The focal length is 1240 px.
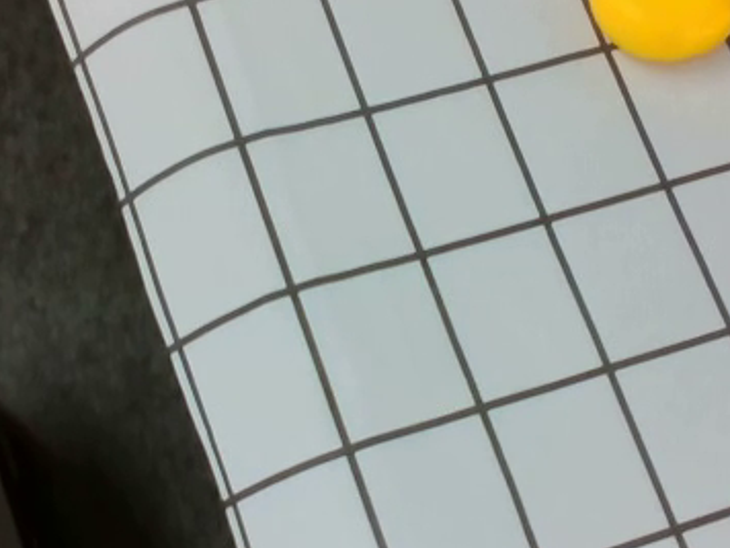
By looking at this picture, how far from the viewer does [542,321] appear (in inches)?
14.44

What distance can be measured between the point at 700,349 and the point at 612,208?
0.05 m

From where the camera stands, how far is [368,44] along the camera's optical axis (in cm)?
38.8

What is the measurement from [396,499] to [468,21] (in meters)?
0.15

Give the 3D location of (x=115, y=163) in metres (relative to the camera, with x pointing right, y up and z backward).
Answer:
(-0.073, 0.033, -0.365)

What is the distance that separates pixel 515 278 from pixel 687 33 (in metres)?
0.09

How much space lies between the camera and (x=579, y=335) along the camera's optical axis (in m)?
0.37

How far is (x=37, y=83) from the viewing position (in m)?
1.27

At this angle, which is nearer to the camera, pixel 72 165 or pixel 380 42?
pixel 380 42

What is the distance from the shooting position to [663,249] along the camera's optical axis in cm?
38.0

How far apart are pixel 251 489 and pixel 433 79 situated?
0.14m

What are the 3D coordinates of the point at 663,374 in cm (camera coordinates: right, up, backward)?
(8.7, -3.0, -36.7)

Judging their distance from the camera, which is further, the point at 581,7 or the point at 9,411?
the point at 9,411

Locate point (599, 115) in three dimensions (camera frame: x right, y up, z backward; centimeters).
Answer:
(7.3, 4.9, -39.2)

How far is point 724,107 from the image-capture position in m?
0.40

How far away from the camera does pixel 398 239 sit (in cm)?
36.9

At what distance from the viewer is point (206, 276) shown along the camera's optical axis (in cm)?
35.6

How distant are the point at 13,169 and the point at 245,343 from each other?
3.117ft

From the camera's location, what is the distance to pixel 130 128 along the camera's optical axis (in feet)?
1.20

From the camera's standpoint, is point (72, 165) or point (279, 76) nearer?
point (279, 76)
